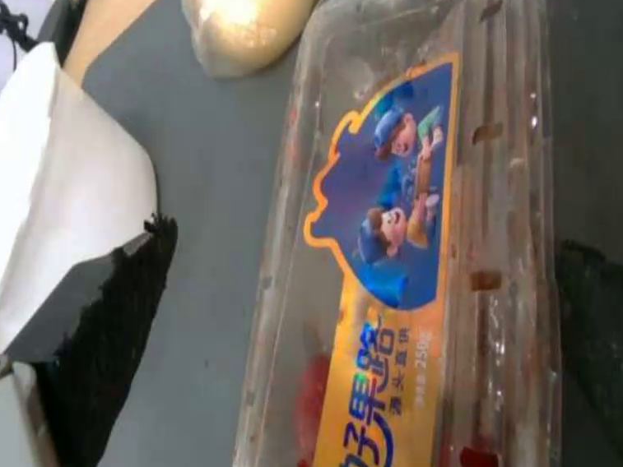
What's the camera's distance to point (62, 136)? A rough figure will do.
roughly 24 cm
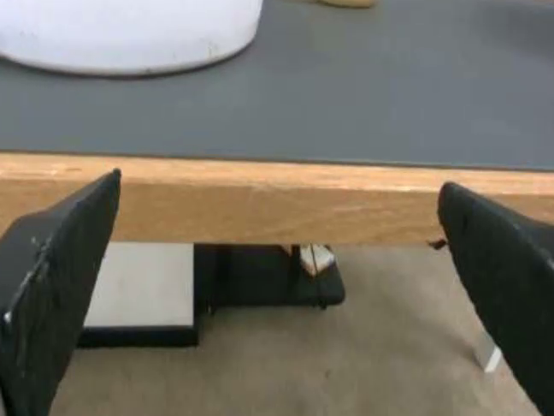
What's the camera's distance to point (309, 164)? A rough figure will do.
roughly 18 cm
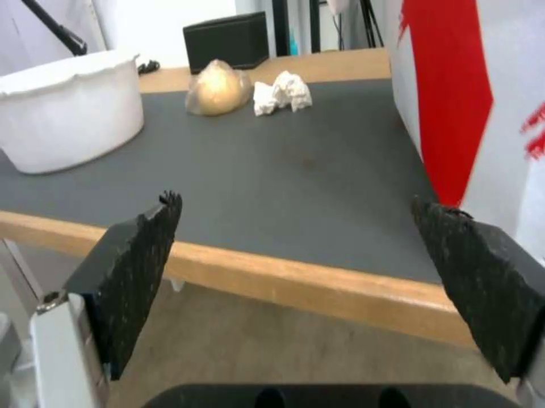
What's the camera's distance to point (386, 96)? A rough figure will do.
roughly 45 cm
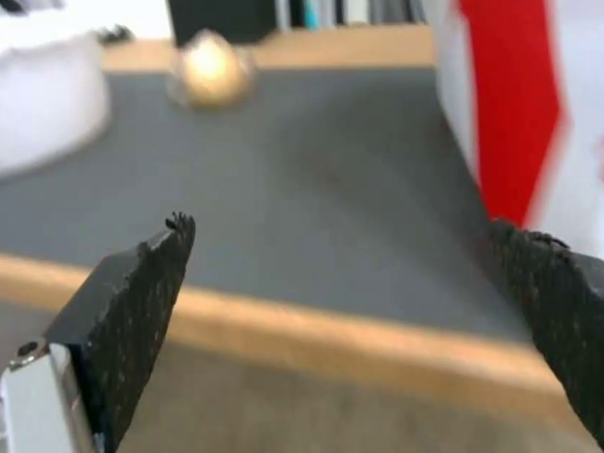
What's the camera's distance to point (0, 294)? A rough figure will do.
roughly 30 cm
